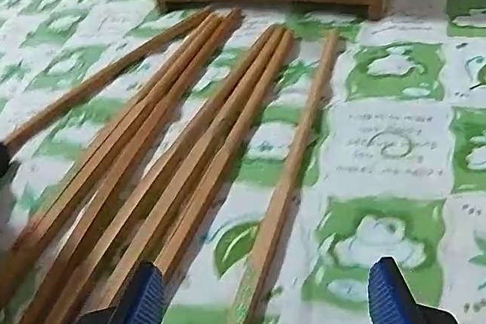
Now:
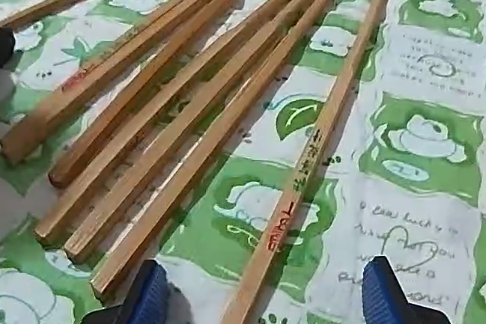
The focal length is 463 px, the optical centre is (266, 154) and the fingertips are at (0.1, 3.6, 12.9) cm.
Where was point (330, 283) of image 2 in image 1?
out of view
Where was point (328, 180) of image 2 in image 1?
[269, 318]
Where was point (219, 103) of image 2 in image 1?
[157, 243]
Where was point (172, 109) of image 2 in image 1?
[113, 257]
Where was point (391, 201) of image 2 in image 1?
out of view
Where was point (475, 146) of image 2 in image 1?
[436, 240]
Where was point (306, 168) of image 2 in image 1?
[244, 307]
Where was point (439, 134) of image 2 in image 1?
[393, 235]
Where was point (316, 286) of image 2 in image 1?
out of view
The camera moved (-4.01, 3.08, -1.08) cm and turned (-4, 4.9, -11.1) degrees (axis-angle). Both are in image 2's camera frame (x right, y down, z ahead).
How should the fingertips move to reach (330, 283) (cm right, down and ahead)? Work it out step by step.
In image 1: out of view, so can't triangulate
Estimated depth ≈ 12.7 cm
Right of the camera = (x - centre x) · depth / focal length = (330 - 266) · 12.7 / 463 = 1.8 cm
Down from the camera = (y - centre y) · depth / focal length = (283 - 154) · 12.7 / 463 = 3.5 cm
Offset = (right, down, depth) - fingertips = (1.8, 3.5, 12.7) - (0.1, 3.6, 12.9) = (1.7, -0.1, -0.2) cm
Between the fingers? yes
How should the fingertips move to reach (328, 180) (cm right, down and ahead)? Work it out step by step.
In image 1: (269, 318)
Lens distortion: small
With the camera's turn undone = (269, 318) rotated by (4, -4.9, 11.1) degrees = (202, 277)
Disparity in x = 202 - 328 = -126 px
Pixels from centre = 202 - 266 = -64 px
Depth = (focal length · move right - pixels from centre · move ahead) / disparity = (463 · (-4.01) - (-64) · (-1.08)) / (-126) = (-1856.63 - 69.12) / (-126) = -1925.75 / (-126) = 15.3 cm
Right of the camera = (x - centre x) · depth / focal length = (328 - 266) · 15.3 / 463 = 2.0 cm
Down from the camera = (y - centre y) · depth / focal length = (180 - 154) · 15.3 / 463 = 0.9 cm
Offset = (right, down, depth) - fingertips = (2.0, 0.9, 15.3) - (0.1, 3.6, 12.9) = (1.9, -2.7, 2.4) cm
Between the fingers? no
